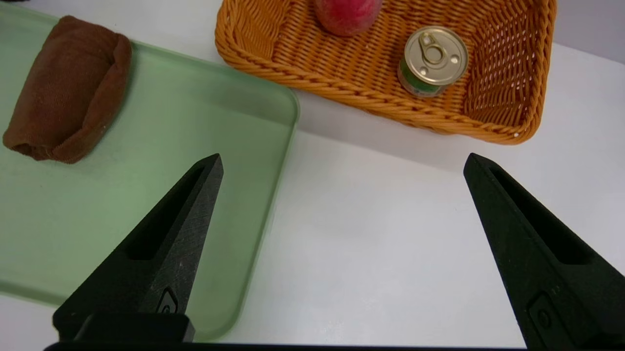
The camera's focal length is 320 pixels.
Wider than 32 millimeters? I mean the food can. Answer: yes
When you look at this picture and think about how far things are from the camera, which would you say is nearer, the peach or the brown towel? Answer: the brown towel
